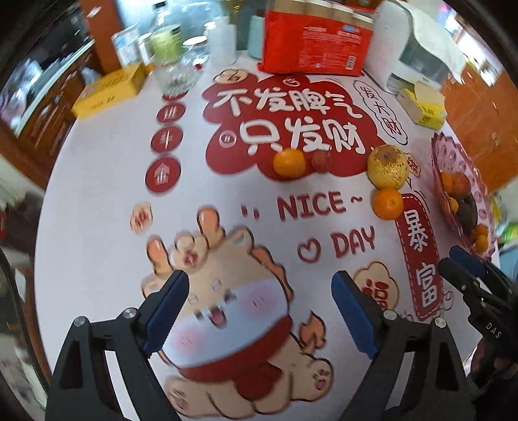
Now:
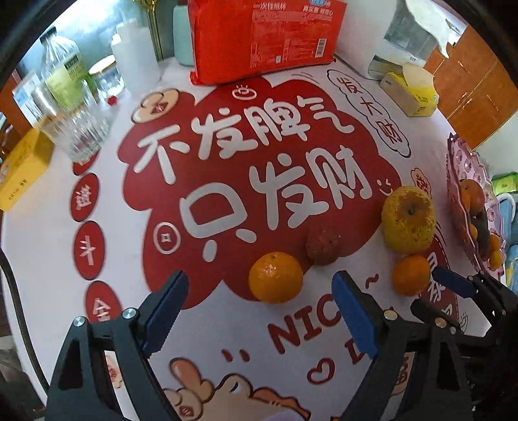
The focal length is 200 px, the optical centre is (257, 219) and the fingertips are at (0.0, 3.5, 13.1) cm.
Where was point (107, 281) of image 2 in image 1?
[175, 155]
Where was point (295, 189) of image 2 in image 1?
[311, 134]
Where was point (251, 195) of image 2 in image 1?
[284, 130]
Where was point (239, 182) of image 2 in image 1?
[278, 123]
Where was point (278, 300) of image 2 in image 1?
[287, 176]
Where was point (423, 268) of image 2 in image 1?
[395, 198]
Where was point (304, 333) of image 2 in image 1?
[301, 211]
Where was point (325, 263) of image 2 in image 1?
[323, 171]
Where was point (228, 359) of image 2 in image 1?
[244, 213]
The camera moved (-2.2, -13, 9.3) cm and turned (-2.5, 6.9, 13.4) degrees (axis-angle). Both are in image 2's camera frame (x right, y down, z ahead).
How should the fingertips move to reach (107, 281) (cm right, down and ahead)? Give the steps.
In image 1: (175, 155)
Lens distortion: too large to triangulate
Estimated depth ≈ 14.7 cm
Right of the camera ≈ -14.7 cm
Down from the camera ≈ 6.0 cm
Offset = (right, down, depth) - fingertips = (-14.7, 6.0, 14.7) - (0.0, 3.5, 13.1) = (-14.7, 2.5, 1.6) cm
Would the fingertips close on that exact spot? no
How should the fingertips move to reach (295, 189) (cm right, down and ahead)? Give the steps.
In image 1: (311, 134)
Lens distortion: too large to triangulate
Estimated depth ≈ 19.5 cm
Right of the camera = (x - centre x) × depth / focal length = (295 - 257) × 19.5 / 200 = 3.7 cm
Down from the camera = (y - centre y) × depth / focal length = (189 - 219) × 19.5 / 200 = -2.9 cm
Offset = (right, down, depth) - fingertips = (3.7, -2.9, 19.5) - (0.0, 3.5, 13.1) = (3.7, -6.4, 6.4) cm
Would the fingertips close on that exact spot? no
